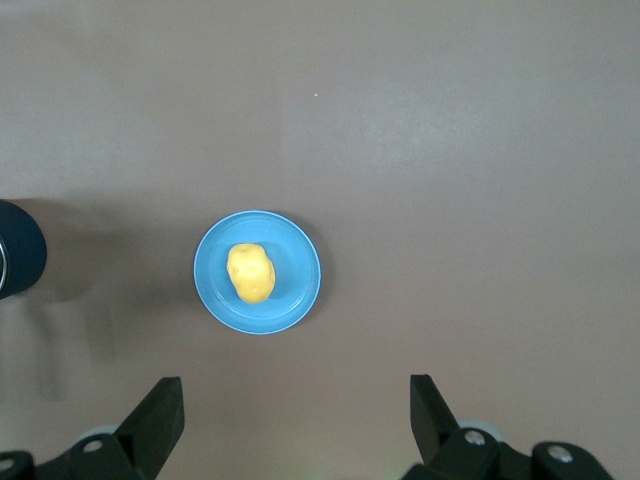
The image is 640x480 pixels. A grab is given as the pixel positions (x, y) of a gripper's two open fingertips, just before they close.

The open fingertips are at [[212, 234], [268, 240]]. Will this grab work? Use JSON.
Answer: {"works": false, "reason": "slips"}

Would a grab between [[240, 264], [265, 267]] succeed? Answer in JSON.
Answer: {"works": false, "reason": "too_narrow"}

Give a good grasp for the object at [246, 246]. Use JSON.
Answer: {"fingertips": [[227, 279], [280, 263]]}

